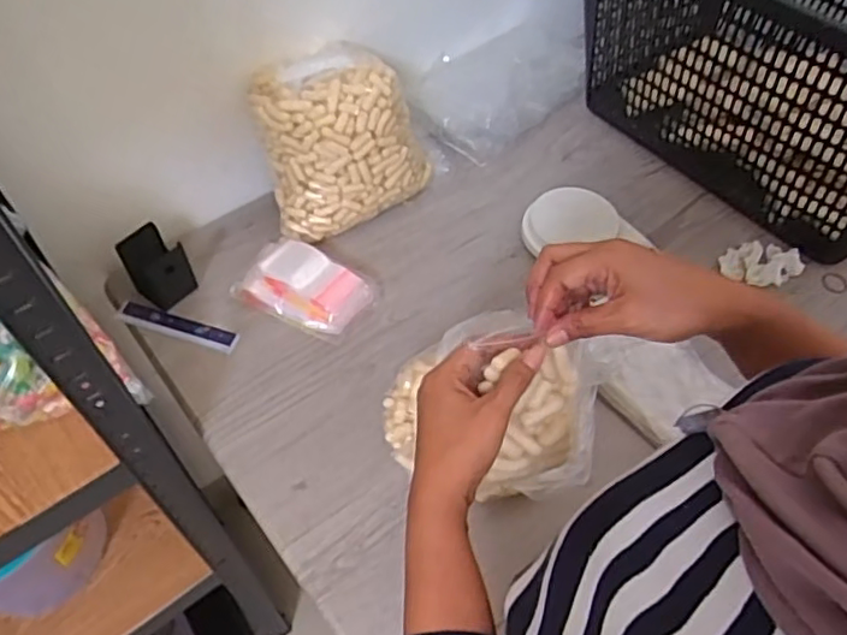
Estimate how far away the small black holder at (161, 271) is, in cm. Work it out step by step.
Edges: (134, 231), (182, 300)
Physical size ~ 10.1 cm
Size in the image = sqrt((182 - 134)**2 + (300 - 231)**2) = 84 px
Focal length ~ 690 px
Distance = focal length * physical size / size in the image = 690 * 10.1 / 84 = 83.0 cm
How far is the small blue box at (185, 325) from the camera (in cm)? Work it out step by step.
Edges: (119, 309), (236, 343)
Physical size ~ 14.6 cm
Size in the image = sqrt((236 - 119)**2 + (343 - 309)**2) = 122 px
Distance = focal length * physical size / size in the image = 690 * 14.6 / 122 = 82.6 cm
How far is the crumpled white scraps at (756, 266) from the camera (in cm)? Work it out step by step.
Edges: (721, 255), (802, 272)
Physical size ~ 10.5 cm
Size in the image = sqrt((802 - 721)**2 + (272 - 255)**2) = 83 px
Distance = focal length * physical size / size in the image = 690 * 10.5 / 83 = 87.3 cm
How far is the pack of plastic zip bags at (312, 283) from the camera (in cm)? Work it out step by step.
Edges: (256, 260), (358, 314)
Physical size ~ 14.1 cm
Size in the image = sqrt((358 - 256)**2 + (314 - 260)**2) = 115 px
Distance = focal length * physical size / size in the image = 690 * 14.1 / 115 = 84.6 cm
